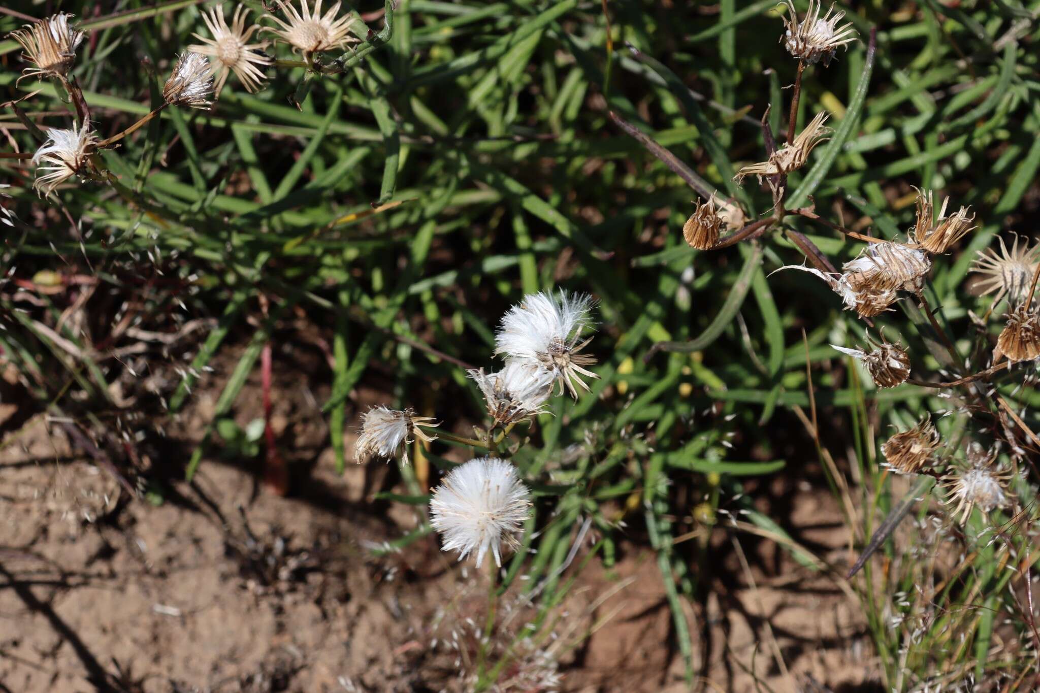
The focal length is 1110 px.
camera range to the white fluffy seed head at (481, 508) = 18.9 cm
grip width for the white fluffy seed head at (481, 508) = 1.7 cm
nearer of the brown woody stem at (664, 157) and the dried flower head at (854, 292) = the dried flower head
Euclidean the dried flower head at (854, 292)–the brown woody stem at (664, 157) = 5.1 cm
